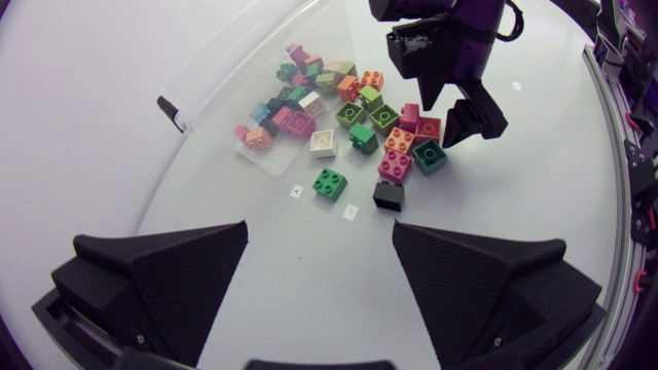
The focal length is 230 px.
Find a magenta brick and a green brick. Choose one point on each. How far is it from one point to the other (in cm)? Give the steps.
Magenta brick: pixel (394, 168), depth: about 26.4 cm
Green brick: pixel (330, 184), depth: about 28.4 cm
Offset across the image: about 7.7 cm
Depth offset = 28.4 - 26.4 = 2.0 cm
Total distance = sqrt(offset across the image^2 + depth offset^2) = sqrt(7.7^2 + 2.0^2) = 8.0 cm
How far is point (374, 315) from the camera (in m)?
0.21
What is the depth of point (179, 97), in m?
0.31
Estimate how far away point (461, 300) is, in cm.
5.2
